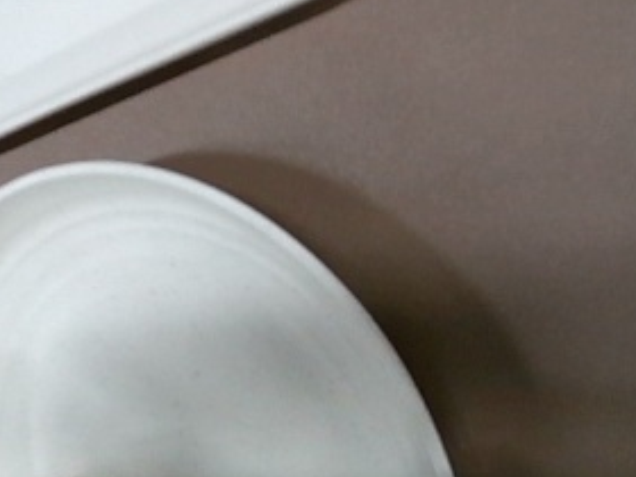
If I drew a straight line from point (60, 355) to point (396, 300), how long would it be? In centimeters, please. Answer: 11.2
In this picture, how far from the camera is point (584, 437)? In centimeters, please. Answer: 20.1
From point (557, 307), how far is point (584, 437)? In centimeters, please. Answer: 2.9
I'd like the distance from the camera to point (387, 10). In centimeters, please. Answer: 21.2
